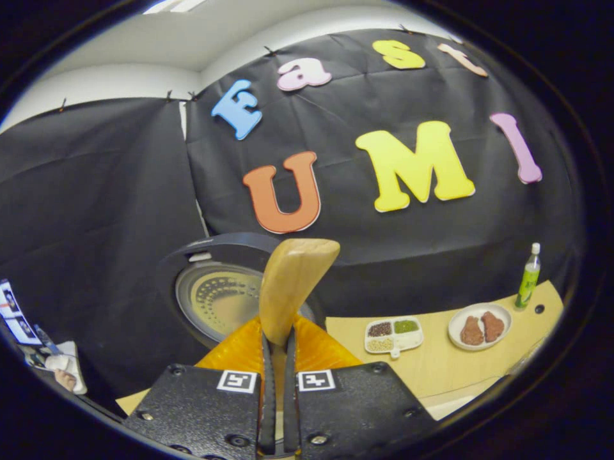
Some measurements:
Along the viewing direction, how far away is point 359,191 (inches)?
26.9 in.
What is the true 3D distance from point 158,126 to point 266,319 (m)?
1.137 m.
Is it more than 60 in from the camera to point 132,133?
No.
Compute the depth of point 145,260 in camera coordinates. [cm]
68.2 cm.
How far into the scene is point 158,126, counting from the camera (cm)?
70.6 cm.
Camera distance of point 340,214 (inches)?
27.8 in.
